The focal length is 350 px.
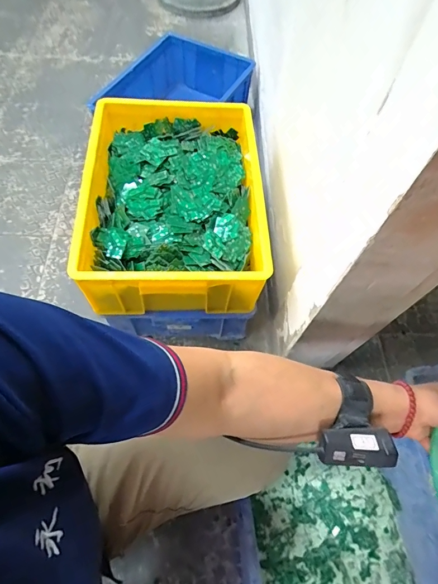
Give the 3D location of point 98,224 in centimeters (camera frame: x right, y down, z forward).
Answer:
(-23.6, -13.1, 67.7)

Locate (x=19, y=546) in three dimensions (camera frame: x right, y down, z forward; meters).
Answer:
(-0.108, 0.138, 0.188)

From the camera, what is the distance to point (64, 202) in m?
1.10

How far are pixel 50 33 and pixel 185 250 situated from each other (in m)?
1.75

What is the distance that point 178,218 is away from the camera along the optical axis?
27.18 inches

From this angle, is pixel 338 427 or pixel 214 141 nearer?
pixel 338 427

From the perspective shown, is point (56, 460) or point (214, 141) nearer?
point (56, 460)

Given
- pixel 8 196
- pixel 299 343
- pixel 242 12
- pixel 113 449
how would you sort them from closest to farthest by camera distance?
pixel 113 449 < pixel 299 343 < pixel 8 196 < pixel 242 12

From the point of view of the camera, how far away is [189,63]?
1271 millimetres

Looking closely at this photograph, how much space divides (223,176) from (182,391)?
582 millimetres

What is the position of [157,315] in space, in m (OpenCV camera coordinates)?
(-0.129, 0.050, 0.728)

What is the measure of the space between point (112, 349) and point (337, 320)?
390 mm

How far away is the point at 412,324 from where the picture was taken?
39.01 inches

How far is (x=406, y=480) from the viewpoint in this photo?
660mm

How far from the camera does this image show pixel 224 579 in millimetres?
660

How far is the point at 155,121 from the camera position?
32.39 inches

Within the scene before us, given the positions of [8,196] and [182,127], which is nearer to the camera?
[182,127]

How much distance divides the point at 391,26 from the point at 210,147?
15.93 inches

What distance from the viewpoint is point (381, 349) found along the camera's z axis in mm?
924

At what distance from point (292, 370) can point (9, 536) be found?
266 mm

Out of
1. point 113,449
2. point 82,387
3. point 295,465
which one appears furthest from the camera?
point 295,465

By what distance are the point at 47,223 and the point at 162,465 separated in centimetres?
88.7

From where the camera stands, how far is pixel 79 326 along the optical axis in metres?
0.23
